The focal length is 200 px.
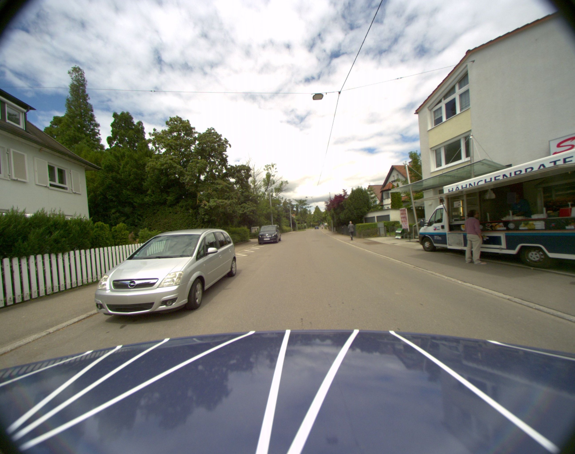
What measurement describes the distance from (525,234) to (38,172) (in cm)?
2042

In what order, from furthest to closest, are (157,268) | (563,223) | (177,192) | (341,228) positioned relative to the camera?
(341,228) > (177,192) > (563,223) > (157,268)

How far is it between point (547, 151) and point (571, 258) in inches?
269

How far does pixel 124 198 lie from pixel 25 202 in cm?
650

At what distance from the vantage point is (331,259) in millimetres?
9847

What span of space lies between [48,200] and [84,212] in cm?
248

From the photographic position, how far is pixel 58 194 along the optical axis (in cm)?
1177

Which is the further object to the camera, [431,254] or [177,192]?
[177,192]

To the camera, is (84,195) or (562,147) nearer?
(562,147)

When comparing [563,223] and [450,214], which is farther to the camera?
[450,214]

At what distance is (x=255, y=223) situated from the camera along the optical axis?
34784mm

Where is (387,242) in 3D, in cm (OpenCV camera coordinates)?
(751, 97, 1534)

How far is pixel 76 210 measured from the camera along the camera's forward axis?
508 inches

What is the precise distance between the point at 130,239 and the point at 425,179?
1689 cm

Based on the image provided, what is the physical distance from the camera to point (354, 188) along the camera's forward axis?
26.7 m

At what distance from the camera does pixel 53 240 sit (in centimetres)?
509

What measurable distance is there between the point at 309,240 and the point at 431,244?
14.0m

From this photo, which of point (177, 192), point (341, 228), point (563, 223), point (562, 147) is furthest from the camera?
point (341, 228)

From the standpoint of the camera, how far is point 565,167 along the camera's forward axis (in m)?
4.43

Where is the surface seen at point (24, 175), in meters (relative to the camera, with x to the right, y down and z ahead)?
(-13.00, -2.64, 9.93)

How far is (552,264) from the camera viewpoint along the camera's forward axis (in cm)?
473

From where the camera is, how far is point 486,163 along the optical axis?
10.2m

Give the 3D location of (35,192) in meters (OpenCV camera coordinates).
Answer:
(-13.16, -1.91, 10.49)
